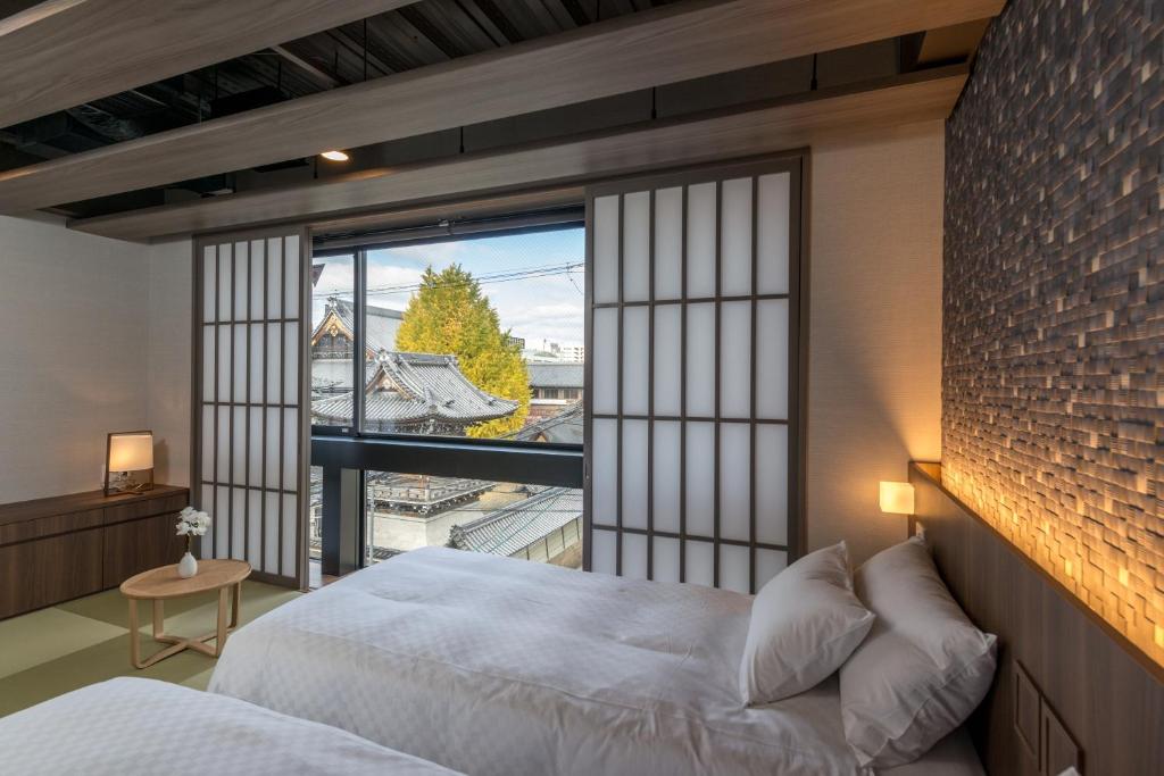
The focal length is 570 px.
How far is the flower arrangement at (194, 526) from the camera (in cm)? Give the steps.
Edge pixels: (190, 506), (190, 550)
True size ≈ 24.8 cm
Apparent size = 550 - 506 = 44 px
Distance from the camera = focal length · true size / apparent size = 570 · 24.8 / 44 = 321.3 cm
